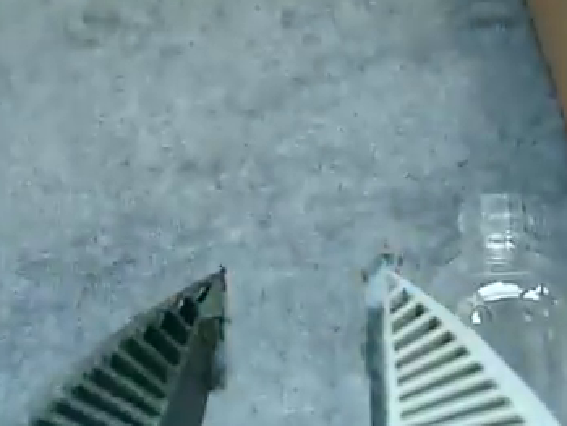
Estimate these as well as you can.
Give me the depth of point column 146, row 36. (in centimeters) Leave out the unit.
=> 25.9
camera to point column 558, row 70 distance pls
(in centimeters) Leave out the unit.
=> 22.6
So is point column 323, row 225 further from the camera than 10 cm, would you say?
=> Yep
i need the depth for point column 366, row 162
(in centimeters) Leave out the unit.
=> 23.4
